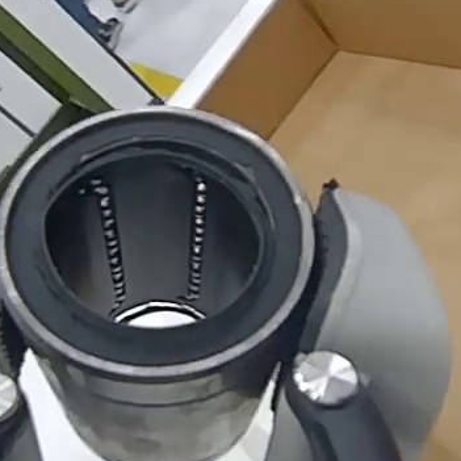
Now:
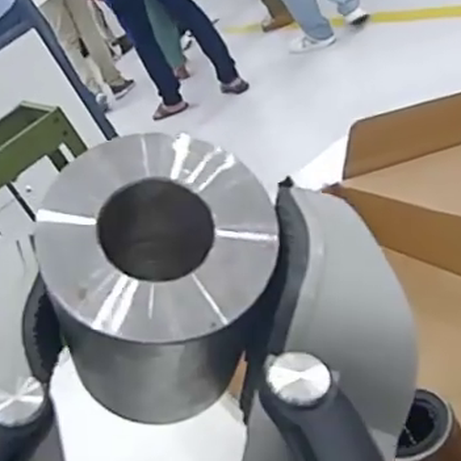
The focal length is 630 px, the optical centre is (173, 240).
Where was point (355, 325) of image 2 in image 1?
moved
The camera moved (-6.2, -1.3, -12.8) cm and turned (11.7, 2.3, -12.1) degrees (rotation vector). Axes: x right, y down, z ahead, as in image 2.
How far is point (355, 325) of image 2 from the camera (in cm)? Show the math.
Same point in image 1: it moved, so can't triangulate
Depth by eye: about 9.9 cm
